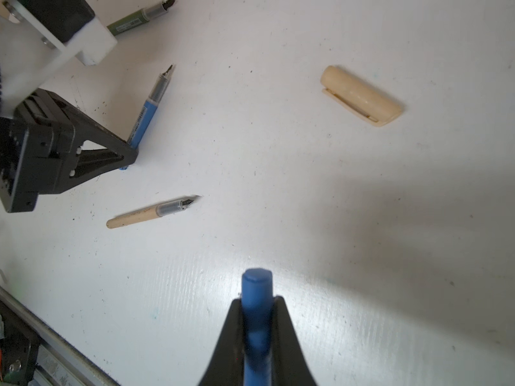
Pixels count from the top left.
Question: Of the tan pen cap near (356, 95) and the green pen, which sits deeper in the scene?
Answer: The green pen.

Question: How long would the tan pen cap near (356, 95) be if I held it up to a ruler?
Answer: ~5.6 centimetres.

